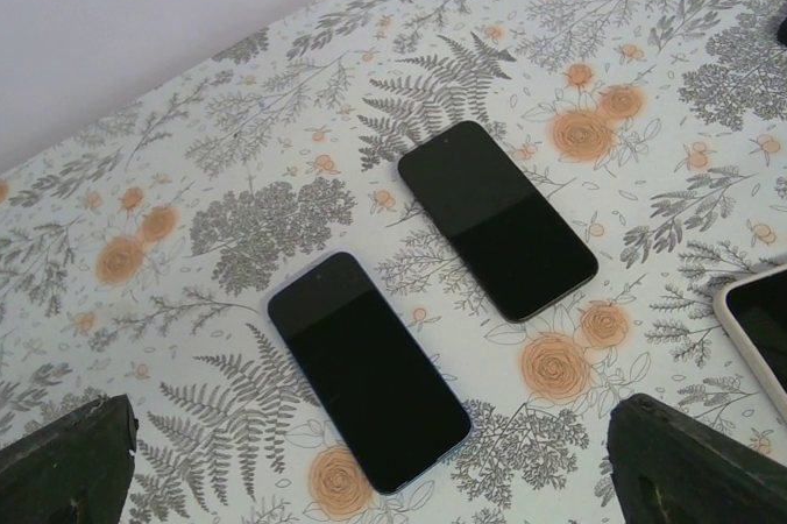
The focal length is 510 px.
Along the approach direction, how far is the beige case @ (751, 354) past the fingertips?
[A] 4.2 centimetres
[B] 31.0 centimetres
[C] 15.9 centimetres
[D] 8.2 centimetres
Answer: [C]
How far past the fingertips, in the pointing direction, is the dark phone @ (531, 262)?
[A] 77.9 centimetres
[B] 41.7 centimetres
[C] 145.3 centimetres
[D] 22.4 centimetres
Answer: [D]
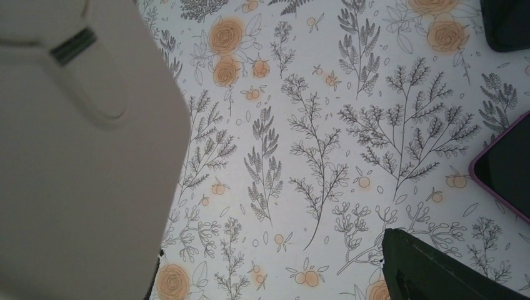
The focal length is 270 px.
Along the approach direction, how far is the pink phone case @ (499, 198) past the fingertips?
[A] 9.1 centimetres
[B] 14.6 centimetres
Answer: [A]
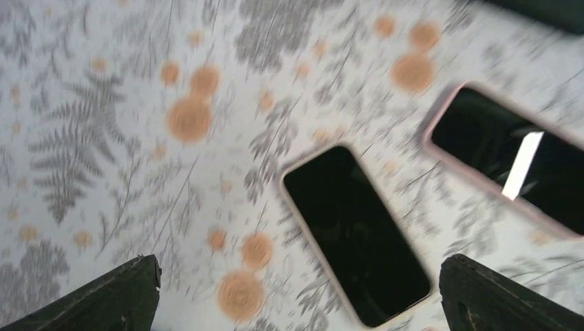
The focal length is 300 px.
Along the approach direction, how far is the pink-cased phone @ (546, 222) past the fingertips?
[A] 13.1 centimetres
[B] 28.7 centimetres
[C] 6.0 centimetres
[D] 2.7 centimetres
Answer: [A]
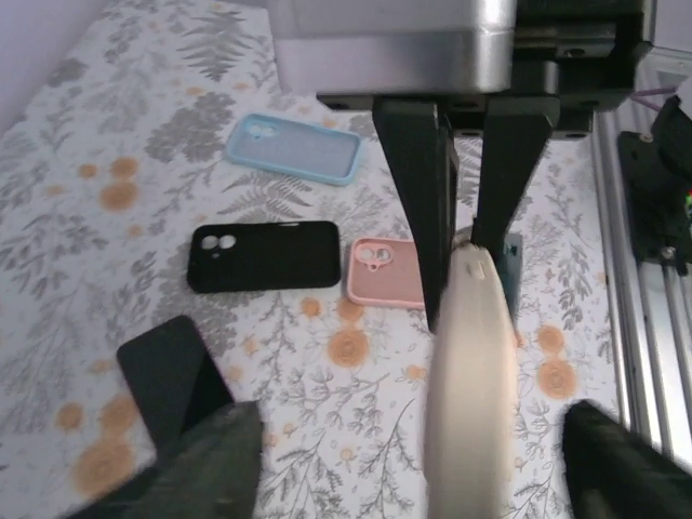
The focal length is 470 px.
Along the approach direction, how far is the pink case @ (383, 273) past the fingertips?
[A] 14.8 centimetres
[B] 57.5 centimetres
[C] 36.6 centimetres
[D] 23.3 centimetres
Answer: [C]
